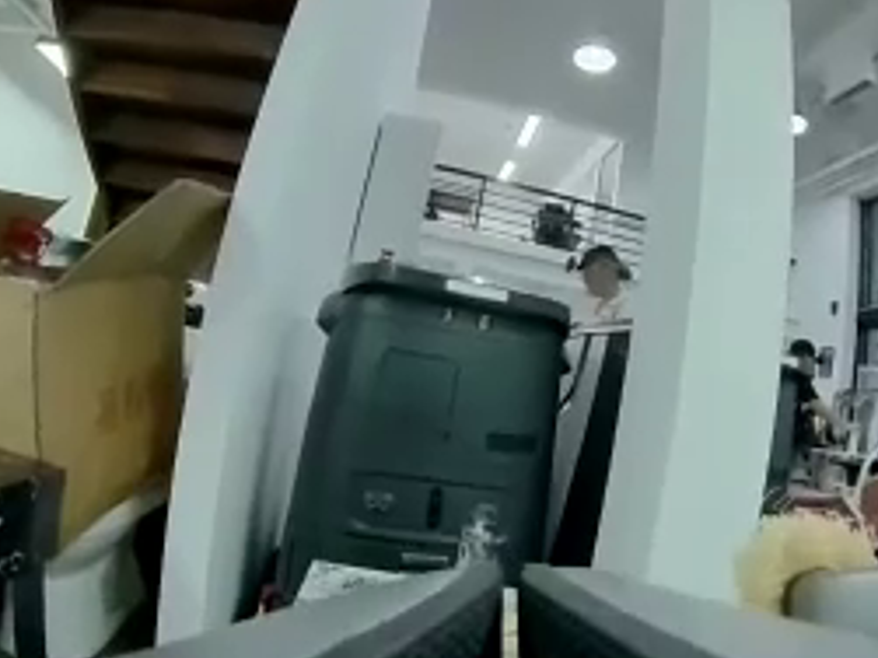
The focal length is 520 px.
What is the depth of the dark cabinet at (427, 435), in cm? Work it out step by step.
True size ≈ 54.6 cm
Endpoints: (305, 421), (556, 451)
Size in pixels = √((556 − 305)² + (451 − 421)²) = 253 px
Distance = focal length × true size ÷ size in pixels = 520 × 54.6 ÷ 253 = 112.2 cm
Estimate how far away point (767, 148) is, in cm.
94.9
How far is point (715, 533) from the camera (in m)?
0.85
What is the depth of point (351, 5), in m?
1.13
